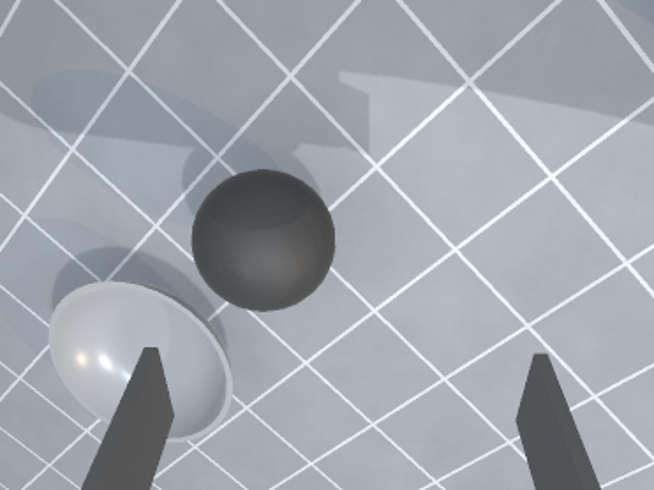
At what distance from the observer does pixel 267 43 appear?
232 mm

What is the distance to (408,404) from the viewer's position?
0.29 metres

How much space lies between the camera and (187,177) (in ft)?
0.88

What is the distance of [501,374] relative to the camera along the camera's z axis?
27.1cm

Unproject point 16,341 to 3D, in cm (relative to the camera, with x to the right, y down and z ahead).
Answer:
(-17.9, 5.6, 33.9)

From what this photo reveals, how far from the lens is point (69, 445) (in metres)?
0.37

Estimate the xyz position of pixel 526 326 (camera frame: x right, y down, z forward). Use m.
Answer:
(0.093, 0.038, 0.257)

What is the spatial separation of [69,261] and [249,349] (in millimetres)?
104

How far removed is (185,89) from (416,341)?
0.16m

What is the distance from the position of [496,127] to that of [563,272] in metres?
0.07

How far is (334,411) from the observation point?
1.003ft

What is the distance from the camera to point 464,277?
10.00 inches

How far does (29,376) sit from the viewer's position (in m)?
0.35
